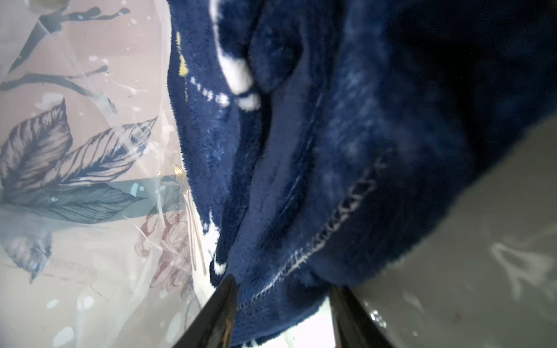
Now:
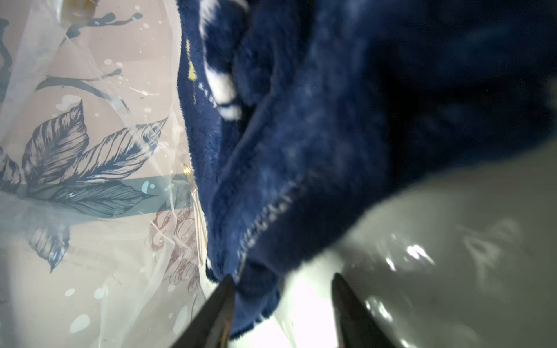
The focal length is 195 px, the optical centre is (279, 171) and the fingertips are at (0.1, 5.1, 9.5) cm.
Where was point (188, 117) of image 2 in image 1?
[179, 116]
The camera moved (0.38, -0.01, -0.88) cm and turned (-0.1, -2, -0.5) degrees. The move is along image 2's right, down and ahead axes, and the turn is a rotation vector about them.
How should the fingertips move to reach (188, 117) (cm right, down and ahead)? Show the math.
In image 1: (179, 116)
Lens distortion: small
With the camera's turn undone = (179, 116) rotated by (0.1, 2, 0.5) degrees = (188, 116)
Shift in y = 116 - 117 = -1 px, too small to triangulate
Depth ≈ 27.7 cm
Right of the camera ≈ -12.9 cm
Down from the camera ≈ -7.2 cm
From the fingertips = (right, down, depth) - fingertips = (-12.9, -7.2, 27.7) - (0.1, 5.1, 9.5) = (-13.0, -12.3, 18.2) cm
Between the fingers? no
